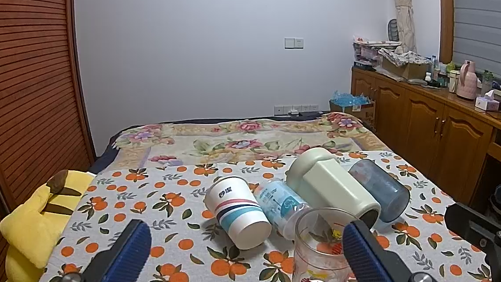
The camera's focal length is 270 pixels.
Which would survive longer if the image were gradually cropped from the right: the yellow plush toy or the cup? The yellow plush toy.
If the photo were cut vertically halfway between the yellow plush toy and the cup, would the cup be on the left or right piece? Right.
